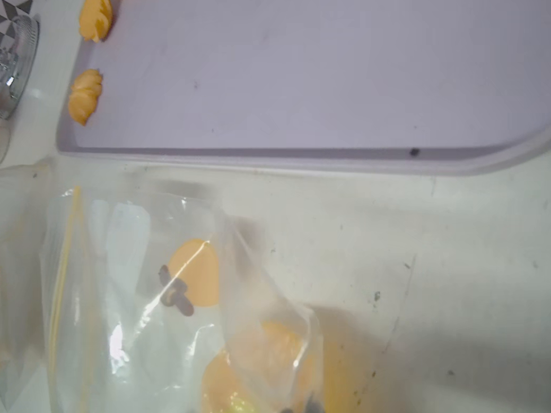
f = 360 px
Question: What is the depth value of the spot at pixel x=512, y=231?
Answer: 9.3 centimeters

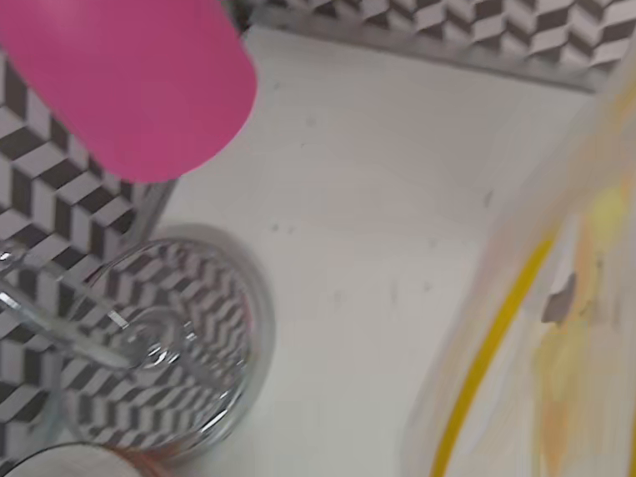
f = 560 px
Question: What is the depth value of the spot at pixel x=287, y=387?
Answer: 39.4 centimeters

